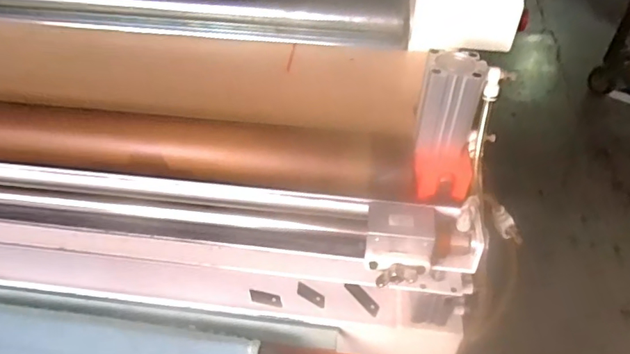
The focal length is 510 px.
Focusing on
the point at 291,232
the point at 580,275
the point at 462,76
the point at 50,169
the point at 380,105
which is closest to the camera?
the point at 462,76

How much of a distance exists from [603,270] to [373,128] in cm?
121.8

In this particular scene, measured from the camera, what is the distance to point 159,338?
667mm

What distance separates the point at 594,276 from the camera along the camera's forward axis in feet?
5.695

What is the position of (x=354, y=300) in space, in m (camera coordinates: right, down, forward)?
(0.054, 0.167, 0.682)

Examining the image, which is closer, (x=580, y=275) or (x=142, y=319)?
(x=142, y=319)

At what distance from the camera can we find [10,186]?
65.7cm

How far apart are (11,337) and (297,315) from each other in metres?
0.382

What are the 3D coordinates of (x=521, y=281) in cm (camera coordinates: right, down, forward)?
(67.2, 34.0, 164.5)

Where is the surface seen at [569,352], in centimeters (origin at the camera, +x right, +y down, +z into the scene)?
(77.1, 53.1, 153.2)

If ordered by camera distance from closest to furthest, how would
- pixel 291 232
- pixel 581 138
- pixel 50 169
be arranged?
1. pixel 291 232
2. pixel 50 169
3. pixel 581 138

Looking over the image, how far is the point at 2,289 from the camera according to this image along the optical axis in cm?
75.5

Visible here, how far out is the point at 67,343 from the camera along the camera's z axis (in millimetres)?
664

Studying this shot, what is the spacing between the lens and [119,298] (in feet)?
2.358

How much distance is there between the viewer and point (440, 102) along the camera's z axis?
0.527 meters

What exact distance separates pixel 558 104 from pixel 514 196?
75.0 cm

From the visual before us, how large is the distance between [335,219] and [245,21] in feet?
2.171

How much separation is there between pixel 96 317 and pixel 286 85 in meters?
0.529

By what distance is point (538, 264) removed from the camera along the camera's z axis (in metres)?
1.712

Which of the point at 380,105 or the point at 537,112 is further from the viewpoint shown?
the point at 537,112

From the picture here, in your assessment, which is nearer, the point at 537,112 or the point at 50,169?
the point at 50,169

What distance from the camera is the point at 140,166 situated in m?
0.632
